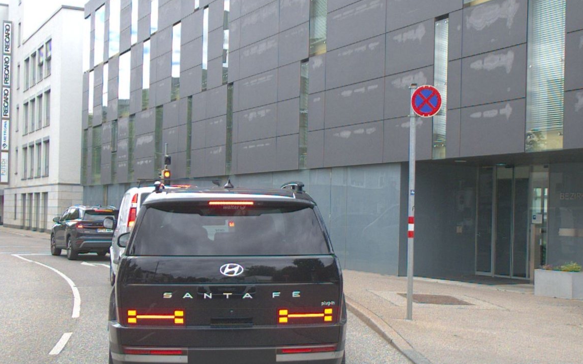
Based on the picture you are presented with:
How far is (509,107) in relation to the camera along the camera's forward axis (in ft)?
56.9

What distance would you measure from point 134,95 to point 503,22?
1008 inches

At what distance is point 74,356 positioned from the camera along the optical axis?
862 cm

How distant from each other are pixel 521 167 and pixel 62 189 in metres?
39.3

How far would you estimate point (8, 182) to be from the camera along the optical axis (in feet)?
232

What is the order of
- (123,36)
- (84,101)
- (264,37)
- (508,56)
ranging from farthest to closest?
(84,101) → (123,36) → (264,37) → (508,56)

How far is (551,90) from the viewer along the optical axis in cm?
1660

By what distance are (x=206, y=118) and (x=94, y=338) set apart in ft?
73.6

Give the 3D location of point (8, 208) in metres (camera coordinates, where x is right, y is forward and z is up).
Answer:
(-24.99, 71.44, -2.19)

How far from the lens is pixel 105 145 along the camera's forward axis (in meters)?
44.8

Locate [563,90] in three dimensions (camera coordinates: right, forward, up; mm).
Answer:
(5331, 16278, 1713)

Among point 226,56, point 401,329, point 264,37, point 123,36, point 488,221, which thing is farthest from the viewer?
point 123,36

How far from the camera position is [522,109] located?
55.8ft

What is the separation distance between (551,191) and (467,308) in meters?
8.26

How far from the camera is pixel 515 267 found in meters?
22.5

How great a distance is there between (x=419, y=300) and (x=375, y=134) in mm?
8725

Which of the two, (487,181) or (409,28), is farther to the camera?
(487,181)

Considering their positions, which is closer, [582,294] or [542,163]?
[582,294]

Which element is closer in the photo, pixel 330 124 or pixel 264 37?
pixel 330 124

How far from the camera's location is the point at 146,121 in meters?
38.4

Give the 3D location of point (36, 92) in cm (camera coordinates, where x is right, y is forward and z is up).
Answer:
(-1942, 6185, 650)

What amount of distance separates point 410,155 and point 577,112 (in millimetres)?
5205

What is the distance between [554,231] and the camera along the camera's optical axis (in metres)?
19.9
